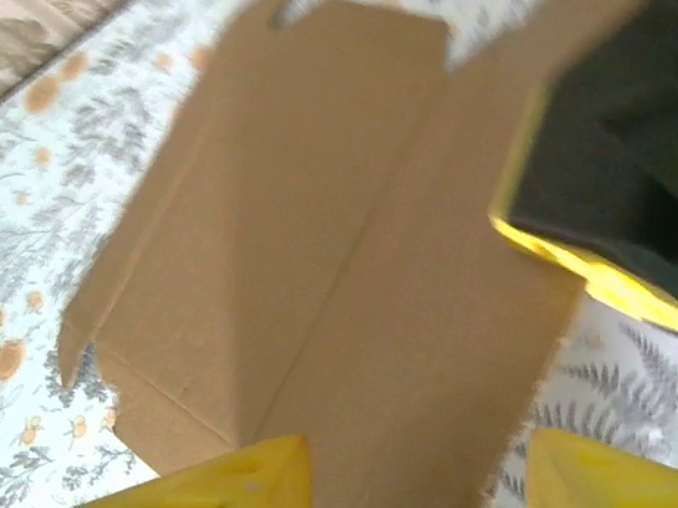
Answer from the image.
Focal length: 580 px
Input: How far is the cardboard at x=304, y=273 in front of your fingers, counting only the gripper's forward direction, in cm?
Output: 23.7
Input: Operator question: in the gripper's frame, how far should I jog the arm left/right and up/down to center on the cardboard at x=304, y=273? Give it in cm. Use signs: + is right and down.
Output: [-6.6, 9.2]
